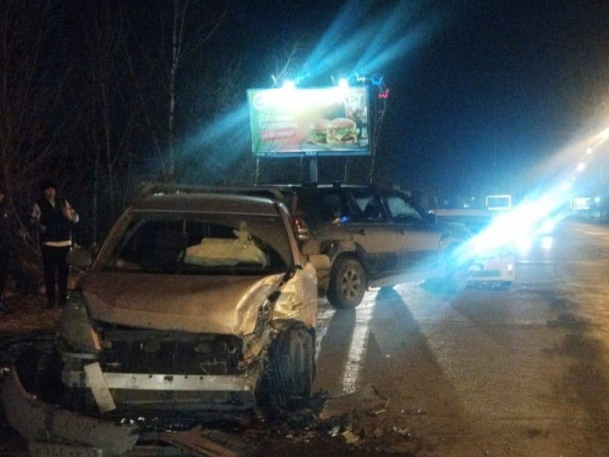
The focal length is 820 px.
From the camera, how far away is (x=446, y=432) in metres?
6.33

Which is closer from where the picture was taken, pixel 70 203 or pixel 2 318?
pixel 2 318

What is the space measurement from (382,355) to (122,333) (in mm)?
4188

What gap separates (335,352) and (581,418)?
3302mm

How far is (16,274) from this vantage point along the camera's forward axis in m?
13.5

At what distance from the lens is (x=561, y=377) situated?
26.7 ft

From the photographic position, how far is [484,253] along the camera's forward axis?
14.8 meters

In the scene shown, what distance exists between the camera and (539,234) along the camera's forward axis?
129 ft

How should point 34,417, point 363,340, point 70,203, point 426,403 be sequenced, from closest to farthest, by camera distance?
point 34,417 → point 426,403 → point 363,340 → point 70,203

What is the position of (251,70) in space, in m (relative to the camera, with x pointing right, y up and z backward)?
(-1.72, 5.15, -26.79)

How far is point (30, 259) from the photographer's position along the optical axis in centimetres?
1441

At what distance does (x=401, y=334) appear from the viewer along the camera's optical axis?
34.6 ft

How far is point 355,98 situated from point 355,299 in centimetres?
1636

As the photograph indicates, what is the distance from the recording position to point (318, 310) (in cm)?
1278

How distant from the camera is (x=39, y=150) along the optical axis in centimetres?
1614

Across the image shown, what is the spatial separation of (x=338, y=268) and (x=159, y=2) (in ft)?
31.8

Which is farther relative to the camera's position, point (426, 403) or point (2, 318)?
point (2, 318)

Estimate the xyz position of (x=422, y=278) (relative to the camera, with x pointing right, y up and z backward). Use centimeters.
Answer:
(200, -86, -1399)

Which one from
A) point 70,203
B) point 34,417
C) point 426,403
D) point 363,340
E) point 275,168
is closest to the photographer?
point 34,417

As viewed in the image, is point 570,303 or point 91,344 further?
point 570,303

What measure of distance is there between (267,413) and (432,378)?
263 cm

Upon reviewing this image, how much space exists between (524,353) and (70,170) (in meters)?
12.9

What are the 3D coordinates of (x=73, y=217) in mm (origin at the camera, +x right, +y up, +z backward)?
(-3312, 164, -11736)
